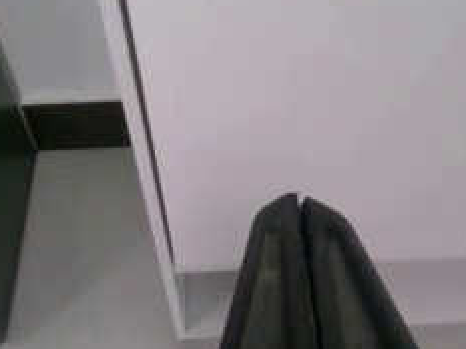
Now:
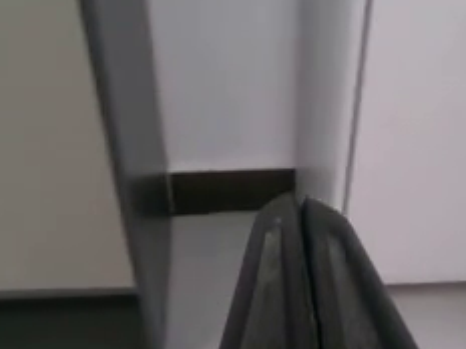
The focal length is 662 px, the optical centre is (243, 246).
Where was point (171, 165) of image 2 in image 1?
[22, 96]
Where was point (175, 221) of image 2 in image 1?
[39, 158]
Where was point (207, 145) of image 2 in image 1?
[61, 74]
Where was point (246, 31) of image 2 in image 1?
out of view
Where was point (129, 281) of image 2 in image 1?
out of view
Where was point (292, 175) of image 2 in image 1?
hidden
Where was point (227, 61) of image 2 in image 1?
out of view
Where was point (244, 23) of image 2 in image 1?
out of view
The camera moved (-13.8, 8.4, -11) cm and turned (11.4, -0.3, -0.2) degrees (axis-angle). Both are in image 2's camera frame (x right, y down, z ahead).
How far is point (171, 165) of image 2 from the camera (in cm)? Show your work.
In image 1: (22, 96)
Lens distortion: small
Without the rotation = (22, 96) rotated by (-11.4, 0.3, 0.2) degrees = (32, 230)
Disparity in x = 32 − 171 = -139 px
Pixels from centre = 32 − 243 = -211 px
Depth = (focal length × move right − pixels from centre × move ahead) / disparity = (662 × (-13.8) − (-211) × (-11)) / (-139) = (-9135.6 − 2321) / (-139) = -11456.6 / (-139) = 82.4 cm
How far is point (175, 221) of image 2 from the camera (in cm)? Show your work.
In image 1: (39, 158)
Lens distortion: small
Without the rotation = (39, 158) rotated by (-11.4, 0.3, 0.2) degrees = (44, 290)
Disparity in x = 44 − 175 = -131 px
Pixels from centre = 44 − 243 = -199 px
Depth = (focal length × move right − pixels from centre × move ahead) / disparity = (662 × (-13.8) − (-199) × (-11)) / (-131) = (-9135.6 − 2189) / (-131) = -11324.6 / (-131) = 86.4 cm
